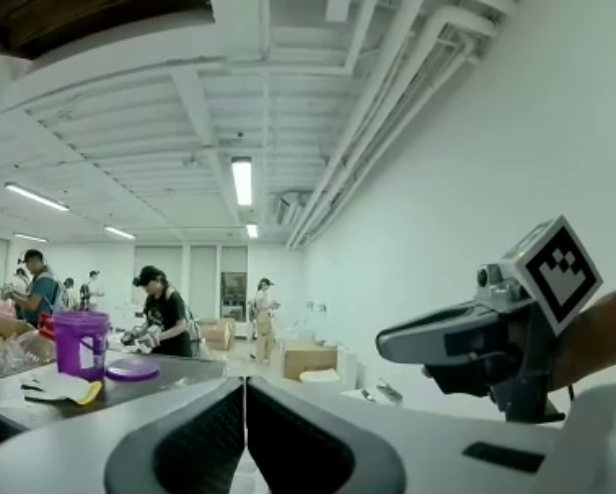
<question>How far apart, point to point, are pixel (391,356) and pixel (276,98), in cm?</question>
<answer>214 cm or so.</answer>
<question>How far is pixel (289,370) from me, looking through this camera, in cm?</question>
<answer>It's about 287 cm away.</answer>
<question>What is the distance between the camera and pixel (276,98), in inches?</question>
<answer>The camera is 74 in from pixel (276,98).</answer>
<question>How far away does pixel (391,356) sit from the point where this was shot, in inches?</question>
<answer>8 in from the camera.</answer>
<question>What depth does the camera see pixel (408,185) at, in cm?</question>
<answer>I'd say 202 cm.</answer>
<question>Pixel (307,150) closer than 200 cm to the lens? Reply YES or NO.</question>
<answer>NO</answer>
